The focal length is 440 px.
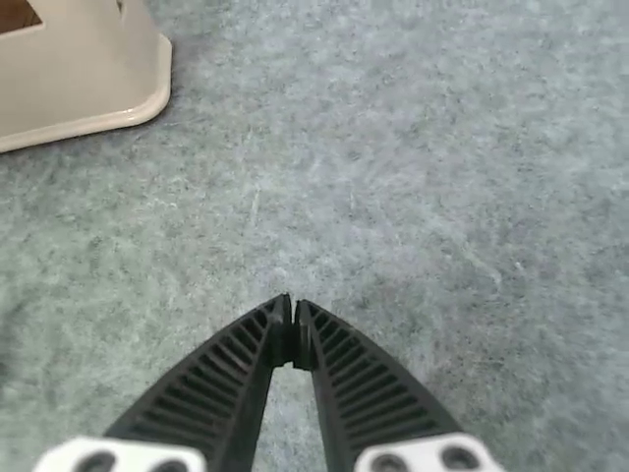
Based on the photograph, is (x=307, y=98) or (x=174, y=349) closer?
(x=174, y=349)

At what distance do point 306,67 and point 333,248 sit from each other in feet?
0.343

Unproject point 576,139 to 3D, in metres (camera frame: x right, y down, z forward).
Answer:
(0.108, -0.042, 0.190)

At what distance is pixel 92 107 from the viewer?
21.7cm

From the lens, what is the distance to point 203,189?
0.673 feet

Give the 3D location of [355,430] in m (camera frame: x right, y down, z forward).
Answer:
(0.006, 0.036, 0.084)

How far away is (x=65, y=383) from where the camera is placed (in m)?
0.173

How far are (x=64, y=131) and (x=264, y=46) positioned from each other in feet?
0.366

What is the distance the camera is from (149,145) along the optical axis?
8.71 inches

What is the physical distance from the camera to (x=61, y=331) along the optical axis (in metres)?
0.183

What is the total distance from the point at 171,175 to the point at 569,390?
186 millimetres

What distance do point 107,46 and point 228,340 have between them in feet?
0.516

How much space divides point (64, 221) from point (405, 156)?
6.31 inches

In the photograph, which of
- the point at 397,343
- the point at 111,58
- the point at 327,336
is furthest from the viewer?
the point at 111,58

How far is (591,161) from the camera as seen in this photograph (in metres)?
0.185

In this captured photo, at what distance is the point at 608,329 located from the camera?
15.6 centimetres

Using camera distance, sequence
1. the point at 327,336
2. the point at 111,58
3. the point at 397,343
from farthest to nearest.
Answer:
the point at 111,58 > the point at 397,343 > the point at 327,336

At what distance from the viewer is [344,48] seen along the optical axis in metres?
0.232

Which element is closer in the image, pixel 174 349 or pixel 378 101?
pixel 174 349

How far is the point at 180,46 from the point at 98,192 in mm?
98

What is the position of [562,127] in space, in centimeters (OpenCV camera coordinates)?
(10.4, -4.8, 19.4)

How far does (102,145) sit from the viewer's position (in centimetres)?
22.5

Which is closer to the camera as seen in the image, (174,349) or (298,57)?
(174,349)
